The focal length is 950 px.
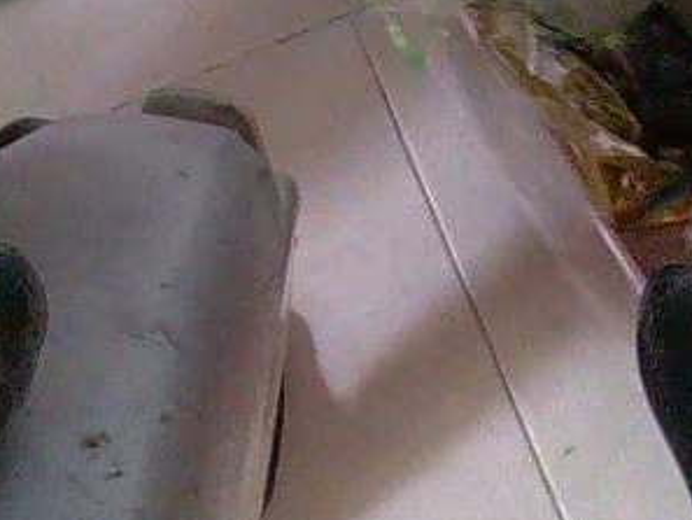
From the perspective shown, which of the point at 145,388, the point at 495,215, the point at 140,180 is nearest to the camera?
the point at 145,388

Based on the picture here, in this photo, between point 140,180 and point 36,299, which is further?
point 140,180

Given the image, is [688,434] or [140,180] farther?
[140,180]

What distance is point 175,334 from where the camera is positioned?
0.130m

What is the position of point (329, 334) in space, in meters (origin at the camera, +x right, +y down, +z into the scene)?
(-0.010, 0.040, 0.520)

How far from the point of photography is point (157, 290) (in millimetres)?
137

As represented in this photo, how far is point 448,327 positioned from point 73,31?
10.38 inches

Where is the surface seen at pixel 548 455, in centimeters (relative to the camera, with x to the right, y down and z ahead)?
(10.6, 10.3, 51.0)

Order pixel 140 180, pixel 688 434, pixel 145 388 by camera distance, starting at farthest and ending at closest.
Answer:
pixel 140 180 > pixel 145 388 > pixel 688 434

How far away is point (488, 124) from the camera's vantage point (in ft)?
1.653

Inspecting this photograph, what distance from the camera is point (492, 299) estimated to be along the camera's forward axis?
1.675 ft

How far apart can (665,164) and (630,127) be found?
0.023m

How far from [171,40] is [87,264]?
15.71 inches

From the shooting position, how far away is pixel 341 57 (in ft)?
1.670

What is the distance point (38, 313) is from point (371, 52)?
42.4 cm

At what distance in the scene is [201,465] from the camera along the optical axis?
4.66 inches

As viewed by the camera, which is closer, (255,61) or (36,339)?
(36,339)

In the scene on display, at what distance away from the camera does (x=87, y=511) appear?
101 millimetres

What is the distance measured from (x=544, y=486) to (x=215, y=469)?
41.8cm

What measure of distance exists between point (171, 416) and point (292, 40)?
1.366ft

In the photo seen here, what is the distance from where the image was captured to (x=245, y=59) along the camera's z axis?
512mm

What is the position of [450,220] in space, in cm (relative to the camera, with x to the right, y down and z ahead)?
(5.6, -2.2, 51.2)

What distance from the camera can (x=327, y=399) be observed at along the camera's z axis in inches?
20.52
